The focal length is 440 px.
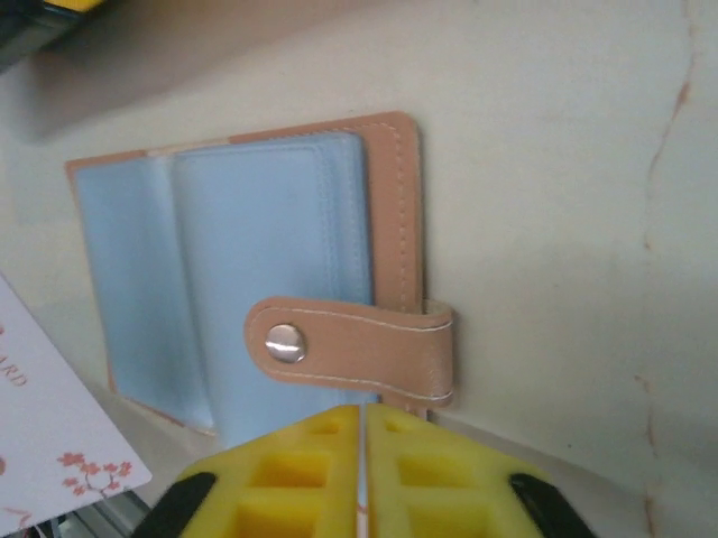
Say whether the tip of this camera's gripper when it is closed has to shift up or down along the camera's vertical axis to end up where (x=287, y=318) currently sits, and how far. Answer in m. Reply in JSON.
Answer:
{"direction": "up", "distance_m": 0.022}

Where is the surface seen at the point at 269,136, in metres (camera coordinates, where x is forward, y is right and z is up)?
(0.116, -0.023, 0.035)

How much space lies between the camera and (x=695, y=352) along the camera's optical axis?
7.2cm

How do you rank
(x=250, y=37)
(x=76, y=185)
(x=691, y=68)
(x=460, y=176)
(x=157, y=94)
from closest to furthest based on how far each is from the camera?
1. (x=691, y=68)
2. (x=460, y=176)
3. (x=250, y=37)
4. (x=157, y=94)
5. (x=76, y=185)

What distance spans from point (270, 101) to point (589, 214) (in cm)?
8.1

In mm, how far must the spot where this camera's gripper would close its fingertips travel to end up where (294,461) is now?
25

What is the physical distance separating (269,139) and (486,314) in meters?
0.07

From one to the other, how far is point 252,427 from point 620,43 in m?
0.13

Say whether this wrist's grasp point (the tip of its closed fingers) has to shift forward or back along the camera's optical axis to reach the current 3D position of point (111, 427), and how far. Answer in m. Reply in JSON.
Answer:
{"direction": "forward", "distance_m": 0.030}

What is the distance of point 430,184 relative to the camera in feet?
0.30

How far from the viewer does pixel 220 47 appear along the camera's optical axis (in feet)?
0.40

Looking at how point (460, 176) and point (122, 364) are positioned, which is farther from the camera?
point (122, 364)

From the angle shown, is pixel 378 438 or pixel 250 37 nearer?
pixel 378 438

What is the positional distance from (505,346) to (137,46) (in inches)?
5.78

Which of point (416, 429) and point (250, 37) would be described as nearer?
point (416, 429)

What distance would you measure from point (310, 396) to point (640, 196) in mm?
89

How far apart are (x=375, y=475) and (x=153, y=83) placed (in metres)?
0.14

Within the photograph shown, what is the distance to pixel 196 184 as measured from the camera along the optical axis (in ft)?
0.43

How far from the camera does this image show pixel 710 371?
7.1cm

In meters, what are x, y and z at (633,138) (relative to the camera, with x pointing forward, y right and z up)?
(0.070, 0.045, 0.021)

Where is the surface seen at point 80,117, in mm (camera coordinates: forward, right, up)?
(177, -112, 62)

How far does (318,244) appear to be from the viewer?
4.21 inches

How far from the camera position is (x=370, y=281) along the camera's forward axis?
4.01 inches

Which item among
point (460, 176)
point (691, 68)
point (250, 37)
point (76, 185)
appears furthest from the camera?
point (76, 185)

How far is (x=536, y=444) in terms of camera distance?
9.1cm

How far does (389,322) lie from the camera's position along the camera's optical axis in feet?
0.29

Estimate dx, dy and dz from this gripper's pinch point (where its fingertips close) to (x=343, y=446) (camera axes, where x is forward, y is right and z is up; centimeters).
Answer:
(-2.2, -0.3, 0.4)
